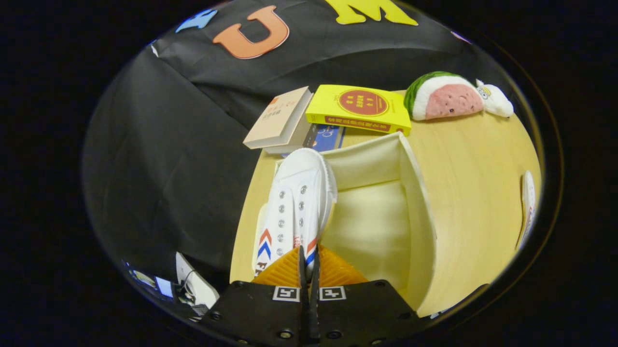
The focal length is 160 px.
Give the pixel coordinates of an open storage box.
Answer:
(415, 193)

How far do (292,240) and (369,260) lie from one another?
0.192 metres

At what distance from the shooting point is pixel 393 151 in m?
0.192

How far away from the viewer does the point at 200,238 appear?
62.1 cm

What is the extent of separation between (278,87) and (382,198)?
2.139ft

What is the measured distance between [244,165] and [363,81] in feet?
2.507

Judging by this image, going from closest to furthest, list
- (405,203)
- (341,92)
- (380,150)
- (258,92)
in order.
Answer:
(380,150) < (405,203) < (341,92) < (258,92)

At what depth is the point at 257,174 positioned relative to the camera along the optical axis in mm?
537

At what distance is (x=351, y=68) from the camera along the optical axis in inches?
17.69

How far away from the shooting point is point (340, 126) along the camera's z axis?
420mm

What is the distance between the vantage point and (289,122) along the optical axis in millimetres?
399

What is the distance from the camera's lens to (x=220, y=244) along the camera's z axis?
27.77 inches

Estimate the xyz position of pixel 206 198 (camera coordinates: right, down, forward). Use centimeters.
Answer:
(-55.4, 13.2, 65.8)

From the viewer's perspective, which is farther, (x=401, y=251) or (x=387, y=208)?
(x=387, y=208)

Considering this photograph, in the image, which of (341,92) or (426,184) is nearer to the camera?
(426,184)

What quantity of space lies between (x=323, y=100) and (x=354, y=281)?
453 mm

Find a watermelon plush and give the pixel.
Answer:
[442, 96]

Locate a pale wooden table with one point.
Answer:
(473, 183)

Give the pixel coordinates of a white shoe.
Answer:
(294, 207)

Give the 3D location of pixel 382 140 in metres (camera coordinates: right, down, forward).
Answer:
(0.084, -0.051, 0.172)

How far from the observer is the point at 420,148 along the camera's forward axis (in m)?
0.308
